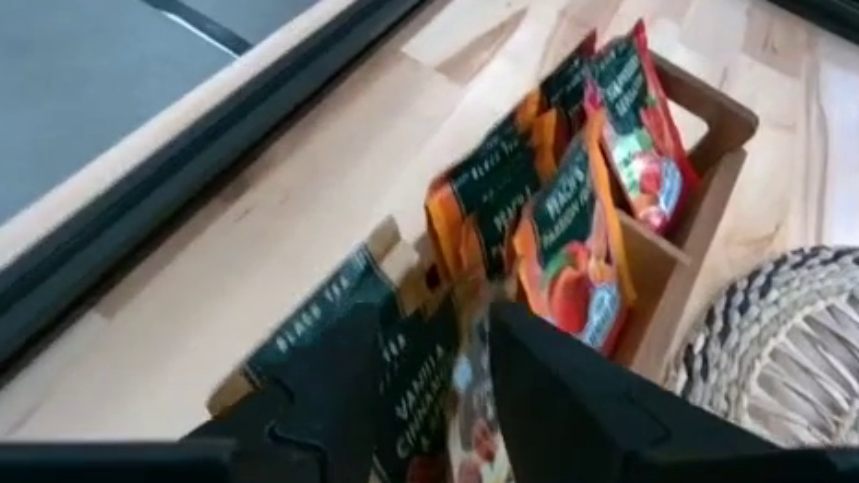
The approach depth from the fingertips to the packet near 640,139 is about 12 centimeters.
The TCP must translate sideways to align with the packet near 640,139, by 8 centimeters to the right.
